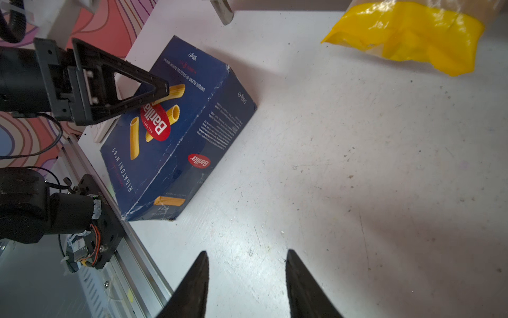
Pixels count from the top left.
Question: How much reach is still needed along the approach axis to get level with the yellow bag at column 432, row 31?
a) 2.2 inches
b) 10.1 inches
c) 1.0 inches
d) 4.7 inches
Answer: a

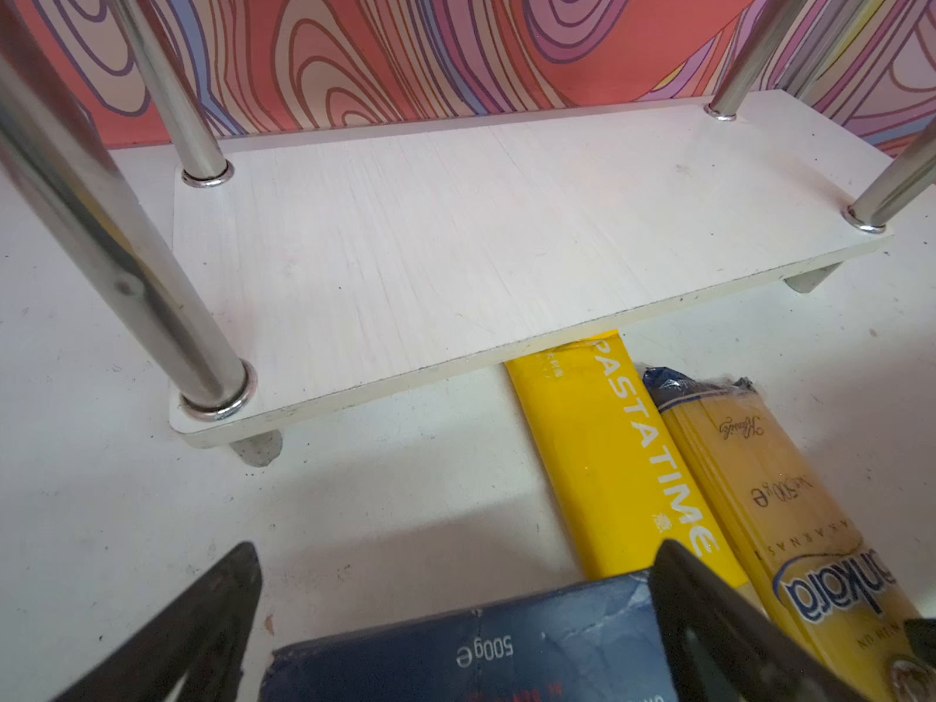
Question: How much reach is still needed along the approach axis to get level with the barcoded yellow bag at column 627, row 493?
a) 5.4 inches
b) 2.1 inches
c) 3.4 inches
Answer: c

